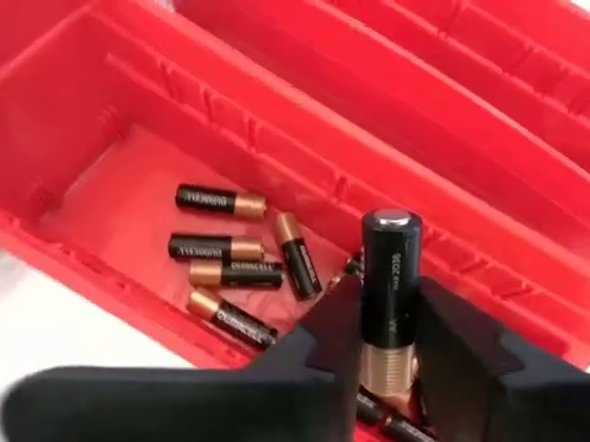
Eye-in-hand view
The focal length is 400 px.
> How far apart, point to point, are the surface at <273, 50> and the surface at <49, 351>?
0.190 m
> Camera-to-surface at <139, 44> range?
0.188 m
> I want to know how far the surface at <49, 351> is from the camera.
0.209 m
> Say the depth of the surface at <228, 279>.
0.218 m
> From the camera, how far is the surface at <430, 262>?
0.196 m
> Work out how far the surface at <273, 50> is from the camera's viewpoint.
0.212 m
> Is it the surface at <435, 214> or the surface at <154, 86> that's closer to the camera?
the surface at <435, 214>
